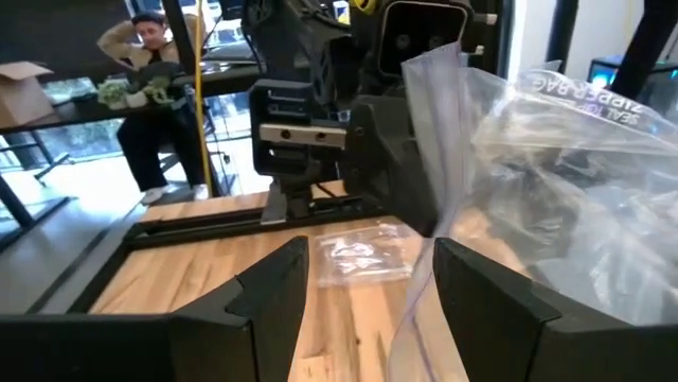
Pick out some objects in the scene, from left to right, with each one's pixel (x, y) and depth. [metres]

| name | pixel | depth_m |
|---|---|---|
| green potted plant | [112, 92] | 1.777 |
| green potted plant | [157, 88] | 1.823 |

